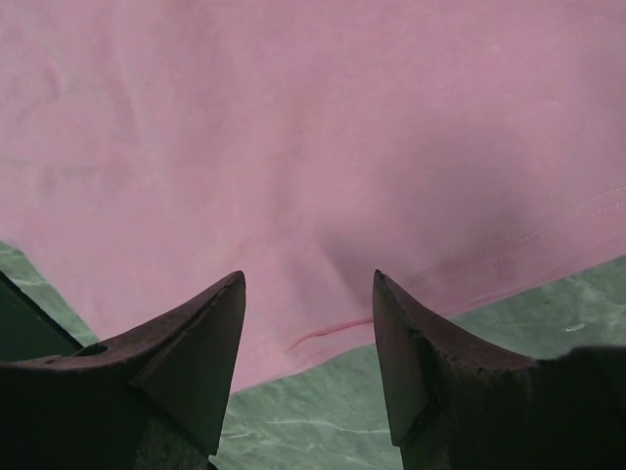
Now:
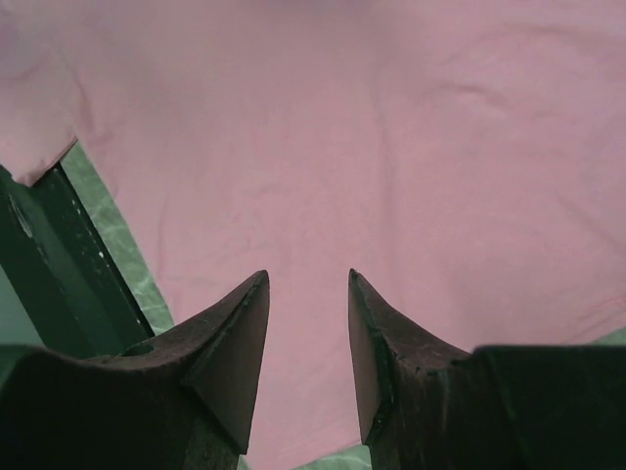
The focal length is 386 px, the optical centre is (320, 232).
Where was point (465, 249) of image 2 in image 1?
[501, 136]
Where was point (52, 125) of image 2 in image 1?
out of view
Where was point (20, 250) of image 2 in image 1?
out of view
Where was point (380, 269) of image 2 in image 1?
[342, 180]
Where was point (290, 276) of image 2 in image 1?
[189, 199]
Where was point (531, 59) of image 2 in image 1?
out of view
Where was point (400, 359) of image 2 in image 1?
on the gripper
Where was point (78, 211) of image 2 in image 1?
out of view
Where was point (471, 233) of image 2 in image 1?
[518, 103]
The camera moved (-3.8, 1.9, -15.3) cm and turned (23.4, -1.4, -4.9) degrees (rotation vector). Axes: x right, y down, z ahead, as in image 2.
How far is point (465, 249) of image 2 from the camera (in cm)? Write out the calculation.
Same point in image 1: (501, 136)
Lens distortion: small
With the camera's turn undone = (501, 136) rotated by (-23.4, 1.4, 4.9) degrees = (512, 312)
Parallax in y = 312 - 249 = 63 px
Pixels from centre = 312 - 232 = 80 px
Depth = (focal length · move down - pixels from centre · move ahead) / parallax = (386 · 1.9 - 80 · (-15.3)) / 63 = (733.4 - (-1224)) / 63 = 1957.4 / 63 = 31.1 cm
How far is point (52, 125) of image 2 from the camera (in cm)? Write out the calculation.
Same point in image 1: out of view, so can't triangulate
Depth by eye ≈ 39.8 cm
